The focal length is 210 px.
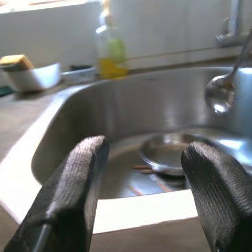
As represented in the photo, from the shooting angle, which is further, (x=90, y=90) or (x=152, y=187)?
(x=90, y=90)

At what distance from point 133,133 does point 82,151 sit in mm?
532

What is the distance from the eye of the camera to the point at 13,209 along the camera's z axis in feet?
0.543

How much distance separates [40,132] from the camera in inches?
11.93

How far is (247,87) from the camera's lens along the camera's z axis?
18.83 inches

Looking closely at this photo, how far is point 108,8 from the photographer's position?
1.647 feet

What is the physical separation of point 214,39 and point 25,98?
0.515 meters

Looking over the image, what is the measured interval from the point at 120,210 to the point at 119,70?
44.8 centimetres

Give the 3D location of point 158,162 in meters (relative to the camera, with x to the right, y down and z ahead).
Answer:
(0.079, 0.090, 0.527)

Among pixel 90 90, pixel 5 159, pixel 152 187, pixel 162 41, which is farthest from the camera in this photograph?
pixel 162 41

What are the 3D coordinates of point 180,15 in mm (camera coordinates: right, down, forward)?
(144, -291, 558)

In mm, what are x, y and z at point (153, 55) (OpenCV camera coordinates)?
(76, -198, 598)

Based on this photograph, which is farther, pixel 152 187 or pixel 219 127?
pixel 219 127

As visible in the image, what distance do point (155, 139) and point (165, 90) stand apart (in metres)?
0.136

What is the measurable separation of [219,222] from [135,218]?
0.268 ft

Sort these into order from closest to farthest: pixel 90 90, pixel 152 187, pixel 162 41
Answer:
1. pixel 152 187
2. pixel 90 90
3. pixel 162 41

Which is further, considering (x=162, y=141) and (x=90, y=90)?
(x=162, y=141)

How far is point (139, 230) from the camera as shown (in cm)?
13.1

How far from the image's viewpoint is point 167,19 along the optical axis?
22.08 inches

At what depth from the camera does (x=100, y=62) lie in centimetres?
55.1

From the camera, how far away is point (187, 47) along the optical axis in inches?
23.38

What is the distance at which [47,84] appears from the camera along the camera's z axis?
1.713 feet

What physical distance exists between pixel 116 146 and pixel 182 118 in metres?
0.201
